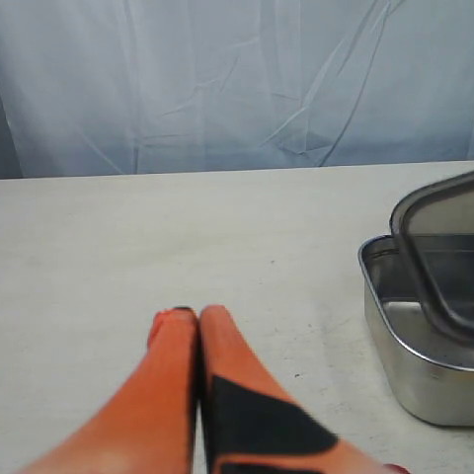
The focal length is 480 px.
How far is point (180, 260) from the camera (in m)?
0.493
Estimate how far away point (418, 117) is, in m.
0.708
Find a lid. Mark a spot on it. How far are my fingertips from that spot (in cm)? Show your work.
Where the fingertips would meet: at (199, 345), depth ≈ 12.0 cm
Lid: at (448, 278), depth ≈ 39.8 cm
Ahead = object depth − fingertip depth = 39.8 − 12.0 = 27.8 cm
Right of the fingertips ≈ 20.6 cm
Down from the fingertips ≈ 2.0 cm
Distance = √(ahead² + right² + down²) = √(27.8² + 20.6² + 2.0²) = 34.7 cm
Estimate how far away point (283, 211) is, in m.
0.577
